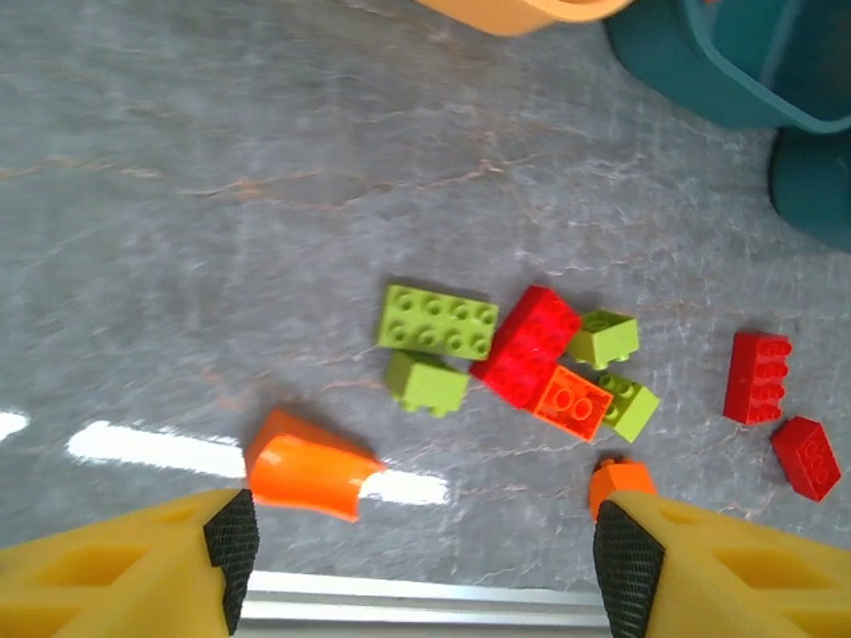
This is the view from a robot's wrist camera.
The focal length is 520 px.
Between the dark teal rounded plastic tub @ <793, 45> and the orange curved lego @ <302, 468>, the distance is 391 millimetres.
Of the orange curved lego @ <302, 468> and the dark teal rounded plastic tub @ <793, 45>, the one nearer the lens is the orange curved lego.
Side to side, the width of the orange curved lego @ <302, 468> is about 38 millimetres.
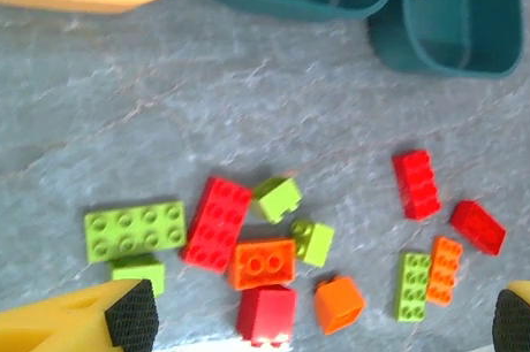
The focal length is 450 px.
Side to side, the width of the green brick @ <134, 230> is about 32 millimetres.
